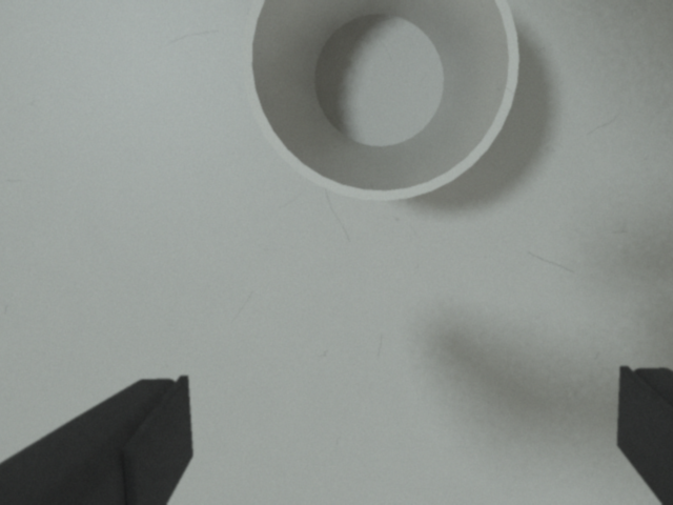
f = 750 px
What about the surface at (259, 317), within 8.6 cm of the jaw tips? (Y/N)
N
